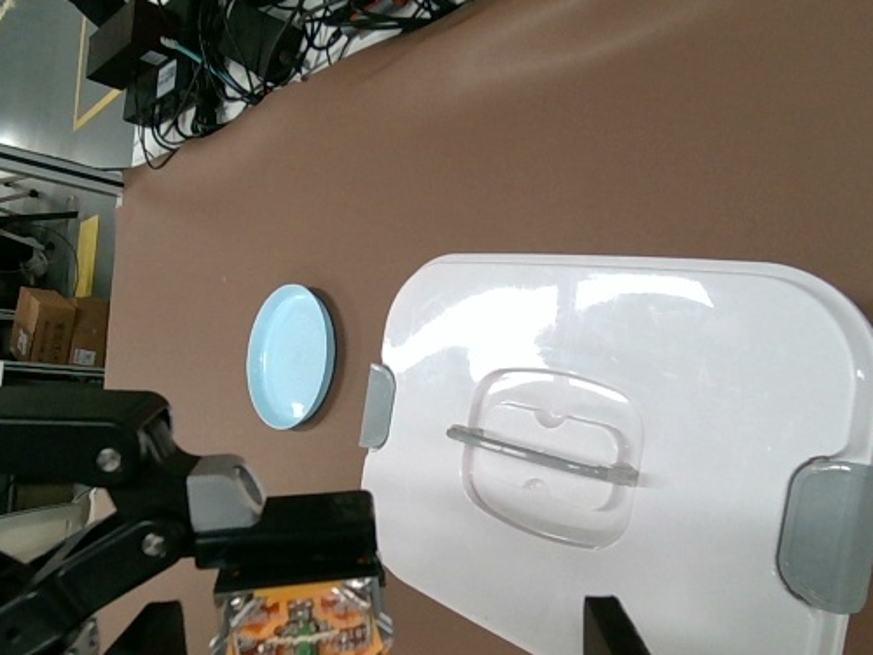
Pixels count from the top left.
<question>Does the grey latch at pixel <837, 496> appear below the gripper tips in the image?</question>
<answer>no</answer>
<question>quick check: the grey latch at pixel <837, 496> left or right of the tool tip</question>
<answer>right</answer>
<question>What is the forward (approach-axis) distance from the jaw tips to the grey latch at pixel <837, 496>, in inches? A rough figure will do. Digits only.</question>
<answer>5</answer>
